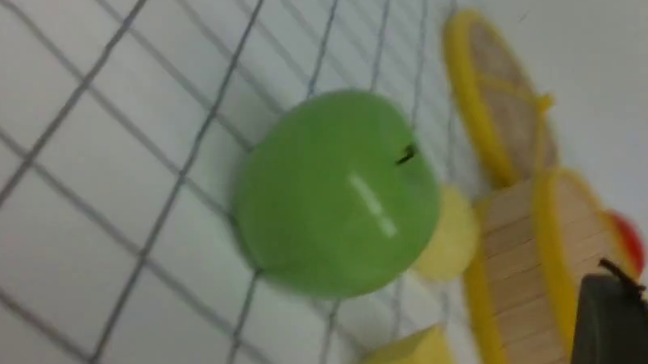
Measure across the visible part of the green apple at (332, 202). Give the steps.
Real size ≈ 7.5 cm
Edge pixels: (286, 114), (377, 289)
Apparent size = √((377 − 286)² + (289 − 114)²) = 197 px
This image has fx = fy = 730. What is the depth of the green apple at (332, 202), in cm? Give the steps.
Depth = focal length × real size ÷ apparent size = 730 × 7.5 ÷ 197 = 27.8 cm
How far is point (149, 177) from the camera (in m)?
0.254
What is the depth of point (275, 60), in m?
0.362
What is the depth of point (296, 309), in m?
0.299
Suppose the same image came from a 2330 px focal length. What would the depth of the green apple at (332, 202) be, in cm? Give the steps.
Depth = focal length × real size ÷ apparent size = 2330 × 7.5 ÷ 197 = 88.7 cm
